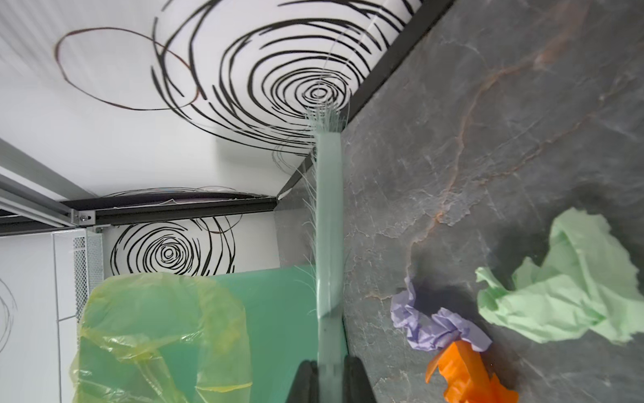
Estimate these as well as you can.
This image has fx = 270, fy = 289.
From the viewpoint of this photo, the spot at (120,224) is 61 centimeters away.
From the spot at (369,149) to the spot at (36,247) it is 70 centimeters.
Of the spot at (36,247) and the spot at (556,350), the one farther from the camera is the spot at (36,247).
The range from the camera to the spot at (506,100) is 14 centimeters.
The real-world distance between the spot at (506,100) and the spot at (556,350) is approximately 12 centimeters.
